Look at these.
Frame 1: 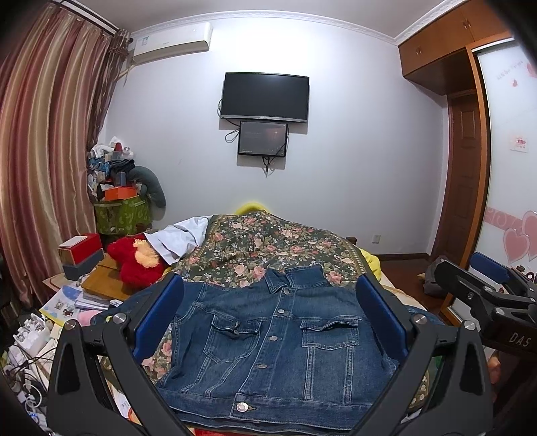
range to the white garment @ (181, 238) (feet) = 2.9
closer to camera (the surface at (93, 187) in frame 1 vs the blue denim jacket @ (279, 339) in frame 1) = blue denim jacket @ (279, 339) in frame 1
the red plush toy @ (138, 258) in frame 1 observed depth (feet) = 2.1
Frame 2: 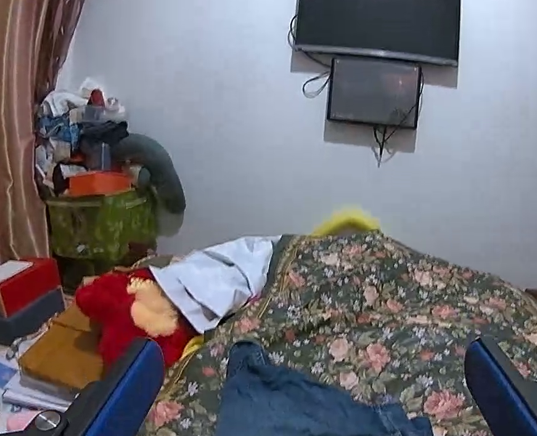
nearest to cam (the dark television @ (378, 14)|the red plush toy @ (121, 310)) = red plush toy
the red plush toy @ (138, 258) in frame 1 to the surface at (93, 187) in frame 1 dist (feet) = 4.3
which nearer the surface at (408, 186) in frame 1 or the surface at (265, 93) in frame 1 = surface at (265, 93) in frame 1
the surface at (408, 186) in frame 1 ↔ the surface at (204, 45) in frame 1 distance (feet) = 8.2
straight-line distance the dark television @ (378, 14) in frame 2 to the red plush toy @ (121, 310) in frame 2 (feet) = 5.0
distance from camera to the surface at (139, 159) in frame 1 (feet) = 5.5
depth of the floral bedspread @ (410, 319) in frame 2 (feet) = 2.3
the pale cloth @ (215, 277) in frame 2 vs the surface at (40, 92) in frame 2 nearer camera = pale cloth @ (215, 277) in frame 2
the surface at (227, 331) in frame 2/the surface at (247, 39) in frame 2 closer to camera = surface at (227, 331) in frame 2
